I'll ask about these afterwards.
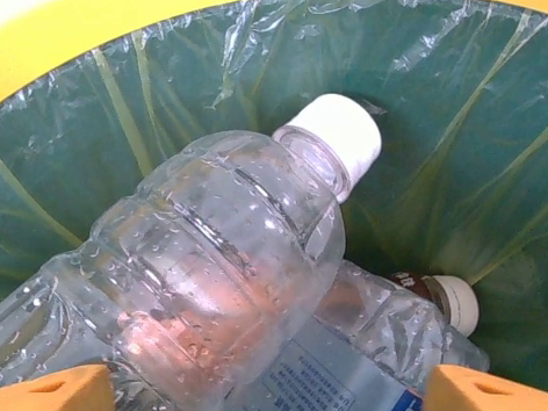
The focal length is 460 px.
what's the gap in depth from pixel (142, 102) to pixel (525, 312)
1.9 inches
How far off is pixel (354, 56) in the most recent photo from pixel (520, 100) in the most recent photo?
2.1 inches
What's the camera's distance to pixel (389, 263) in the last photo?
9.3 inches
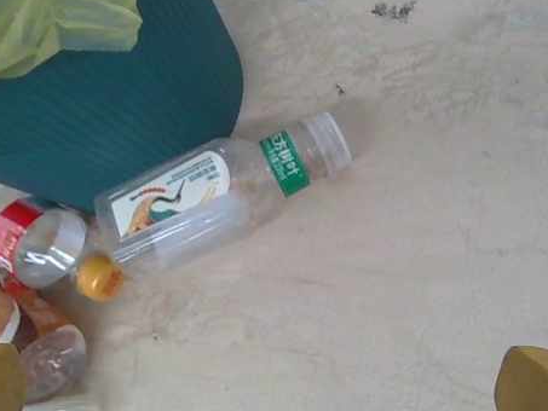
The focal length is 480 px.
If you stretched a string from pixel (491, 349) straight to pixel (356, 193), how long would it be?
4.8 inches
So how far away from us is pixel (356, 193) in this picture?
12.6 inches
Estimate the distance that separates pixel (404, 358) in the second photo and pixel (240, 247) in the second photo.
5.0 inches
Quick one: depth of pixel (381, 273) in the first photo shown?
9.7 inches
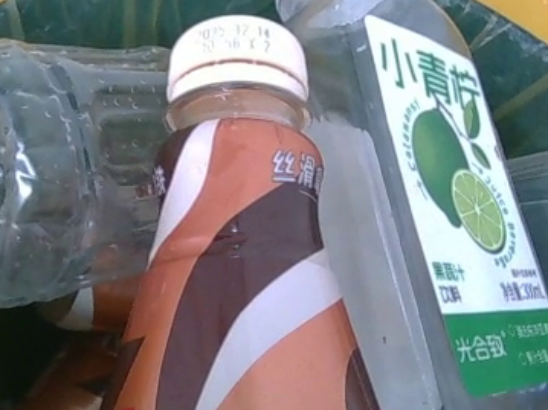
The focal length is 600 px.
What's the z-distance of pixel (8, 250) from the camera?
4.8 inches
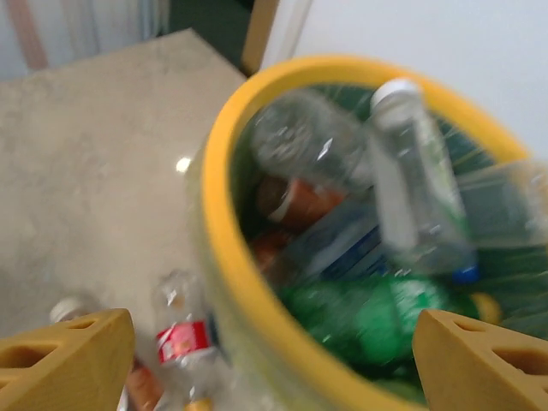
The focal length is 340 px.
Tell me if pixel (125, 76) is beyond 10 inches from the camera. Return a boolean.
True
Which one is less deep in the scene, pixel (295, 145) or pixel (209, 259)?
Pixel (209, 259)
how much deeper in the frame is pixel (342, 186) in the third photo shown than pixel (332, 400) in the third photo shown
1.9 inches
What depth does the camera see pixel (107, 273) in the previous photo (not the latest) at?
5.4 inches
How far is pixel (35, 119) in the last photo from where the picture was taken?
20.5 inches
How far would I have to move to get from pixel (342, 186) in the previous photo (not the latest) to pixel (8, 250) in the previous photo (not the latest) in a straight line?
2.9 inches
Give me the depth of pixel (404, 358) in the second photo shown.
11.0 inches
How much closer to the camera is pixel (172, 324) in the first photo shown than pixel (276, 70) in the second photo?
10.7 inches
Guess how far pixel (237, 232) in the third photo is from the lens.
3.9 inches
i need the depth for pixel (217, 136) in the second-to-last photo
4.3 inches
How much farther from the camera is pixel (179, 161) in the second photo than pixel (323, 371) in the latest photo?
6.1 inches
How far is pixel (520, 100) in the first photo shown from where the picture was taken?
5.7 inches
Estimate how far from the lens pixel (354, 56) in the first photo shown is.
6.0 inches
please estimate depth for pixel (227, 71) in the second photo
13.6 inches
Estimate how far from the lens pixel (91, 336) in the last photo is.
2.9 inches
